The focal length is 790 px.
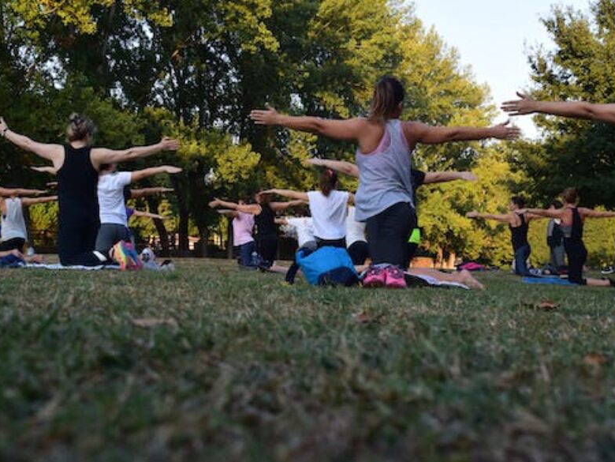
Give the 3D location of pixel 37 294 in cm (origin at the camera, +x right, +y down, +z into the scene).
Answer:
(-162, 38, 482)

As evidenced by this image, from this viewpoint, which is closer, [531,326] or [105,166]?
[531,326]

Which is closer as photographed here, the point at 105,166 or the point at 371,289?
the point at 371,289

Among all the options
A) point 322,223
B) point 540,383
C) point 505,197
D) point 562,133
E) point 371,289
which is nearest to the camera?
point 540,383

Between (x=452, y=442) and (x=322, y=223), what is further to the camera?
(x=322, y=223)

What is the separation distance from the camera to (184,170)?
3288 centimetres

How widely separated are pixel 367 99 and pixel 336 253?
34.9 m

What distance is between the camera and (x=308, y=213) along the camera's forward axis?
2668 centimetres

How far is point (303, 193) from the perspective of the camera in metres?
13.8

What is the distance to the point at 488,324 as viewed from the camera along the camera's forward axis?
4.06 m

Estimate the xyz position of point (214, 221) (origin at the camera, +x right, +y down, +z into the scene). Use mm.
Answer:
(-4702, -477, 40155)

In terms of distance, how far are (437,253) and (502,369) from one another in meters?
54.3

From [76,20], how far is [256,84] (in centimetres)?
1220

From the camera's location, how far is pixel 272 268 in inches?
598

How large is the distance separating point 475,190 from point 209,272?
130ft

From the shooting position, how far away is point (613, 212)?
14789 millimetres

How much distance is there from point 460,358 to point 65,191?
9.06 m

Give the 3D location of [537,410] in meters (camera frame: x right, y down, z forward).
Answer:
(0.58, 0.45, 2.00)

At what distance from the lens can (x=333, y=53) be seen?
40074 millimetres

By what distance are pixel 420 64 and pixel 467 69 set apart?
4.27 meters

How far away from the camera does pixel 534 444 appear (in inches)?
66.7

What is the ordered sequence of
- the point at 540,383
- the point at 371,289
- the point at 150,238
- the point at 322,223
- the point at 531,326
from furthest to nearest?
the point at 150,238 > the point at 322,223 > the point at 371,289 > the point at 531,326 > the point at 540,383

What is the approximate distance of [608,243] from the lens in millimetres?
53962
